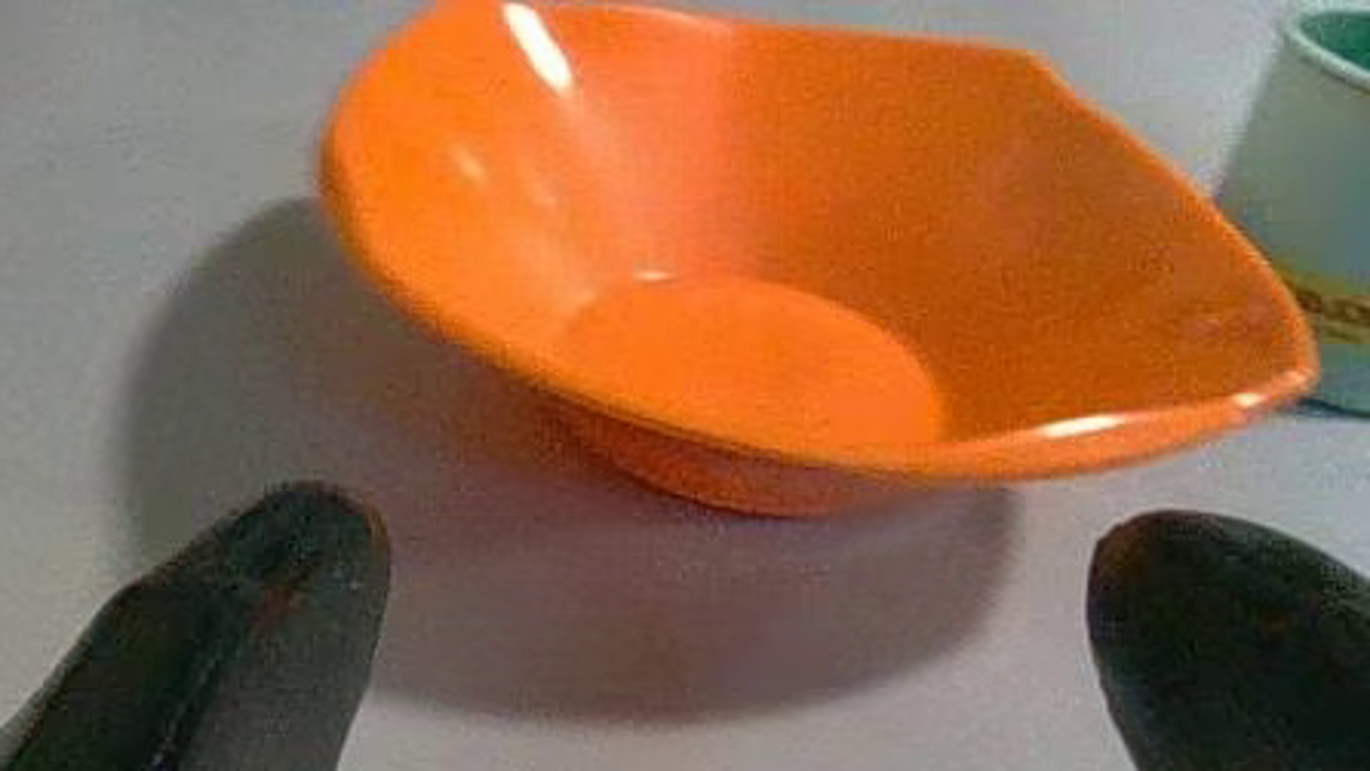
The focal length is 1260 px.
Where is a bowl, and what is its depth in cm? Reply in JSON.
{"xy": [821, 256], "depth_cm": 31.3}
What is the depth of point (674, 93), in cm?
31.3
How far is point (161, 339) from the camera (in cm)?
27.0
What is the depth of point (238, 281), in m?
0.292
